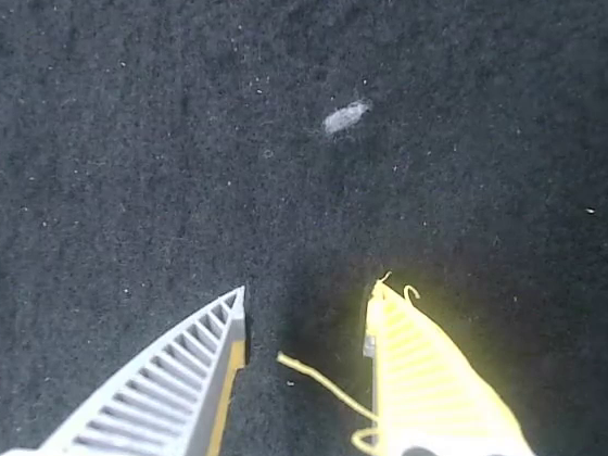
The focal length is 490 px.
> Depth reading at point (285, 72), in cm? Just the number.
14.8
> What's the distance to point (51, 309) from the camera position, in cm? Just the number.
15.2
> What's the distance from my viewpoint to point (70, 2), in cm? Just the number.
16.4
